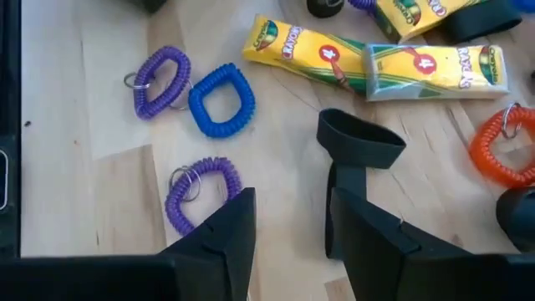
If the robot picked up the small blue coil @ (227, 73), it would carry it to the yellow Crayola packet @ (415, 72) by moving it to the right in the frame.
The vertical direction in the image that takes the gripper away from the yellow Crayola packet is down.
